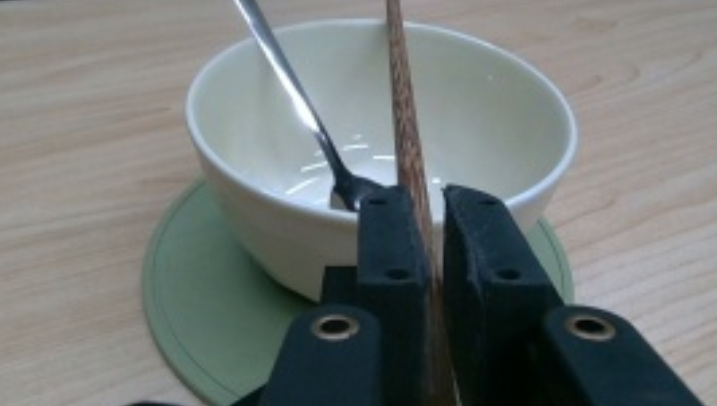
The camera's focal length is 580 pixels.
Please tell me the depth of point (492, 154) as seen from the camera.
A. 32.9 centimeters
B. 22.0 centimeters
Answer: B. 22.0 centimeters
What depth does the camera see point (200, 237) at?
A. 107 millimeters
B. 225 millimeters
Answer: B. 225 millimeters
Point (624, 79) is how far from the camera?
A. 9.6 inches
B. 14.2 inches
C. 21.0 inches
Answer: B. 14.2 inches
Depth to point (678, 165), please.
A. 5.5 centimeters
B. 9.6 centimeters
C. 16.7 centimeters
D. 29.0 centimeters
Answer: D. 29.0 centimeters
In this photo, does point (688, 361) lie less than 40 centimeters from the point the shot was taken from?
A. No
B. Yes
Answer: B. Yes
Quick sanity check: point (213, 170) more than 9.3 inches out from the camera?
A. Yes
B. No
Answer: B. No
